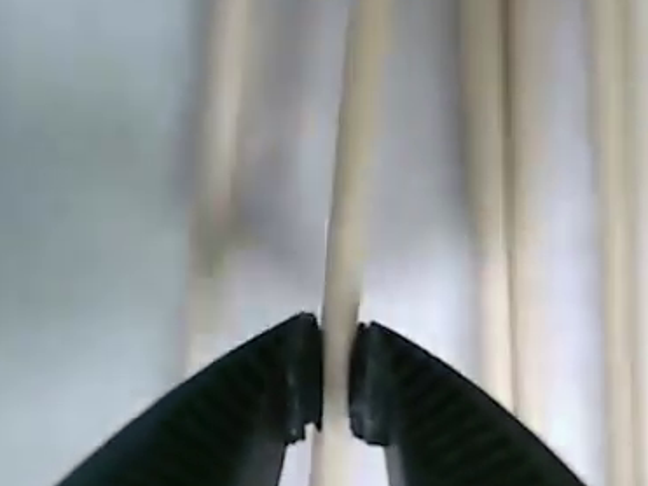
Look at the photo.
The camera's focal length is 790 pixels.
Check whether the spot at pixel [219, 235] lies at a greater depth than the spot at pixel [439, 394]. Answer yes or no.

Yes.

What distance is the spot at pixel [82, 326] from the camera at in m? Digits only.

0.145

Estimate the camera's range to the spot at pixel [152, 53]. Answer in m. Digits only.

0.130

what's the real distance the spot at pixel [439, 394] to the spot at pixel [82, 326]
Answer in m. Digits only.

0.068

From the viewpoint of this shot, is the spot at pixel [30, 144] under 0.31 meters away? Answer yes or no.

Yes.

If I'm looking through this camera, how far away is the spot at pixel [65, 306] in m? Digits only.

0.144

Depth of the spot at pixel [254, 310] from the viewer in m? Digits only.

0.142

